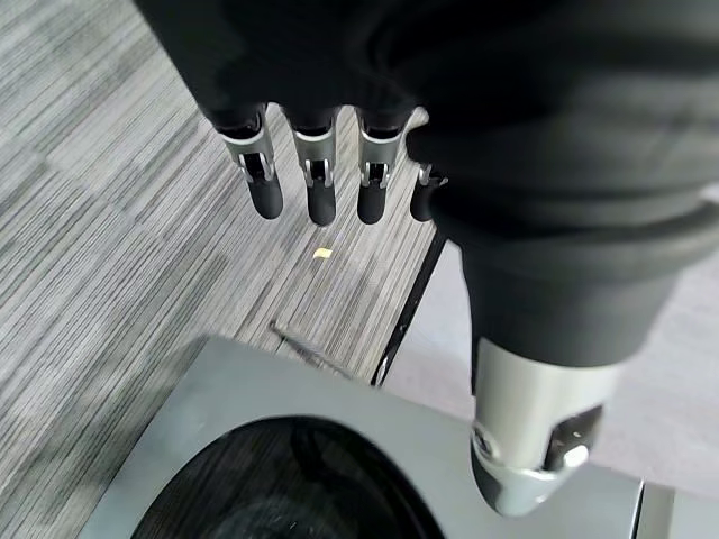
What's farther from the viewpoint: pixel column 437, row 427 or pixel column 157, row 204?
Pixel column 157, row 204 is further.
distance pixel column 437, row 427 and pixel column 157, row 204
Answer in m.
Approximately 0.568 m.
How far into the scene is pixel column 98, row 37, counting from the camera? Answer in m.
0.520 m from the camera.
What's the distance between pixel column 542, row 477 and pixel column 67, row 46? Answer in m.
It's about 0.741 m.
Compute the depth of pixel column 606, row 88 in camera coordinates. Answer in m.
It's 0.040 m away.
How far from the camera would you say pixel column 542, row 477 is? Answer in m.
The camera is 0.080 m from pixel column 542, row 477.
Compute the depth of pixel column 108, row 259 in camera coordinates. Answer in m.
Around 0.549 m.
Could you estimate how far pixel column 67, row 46 is from the camera? Answer in m.
Roughly 0.494 m from the viewpoint.
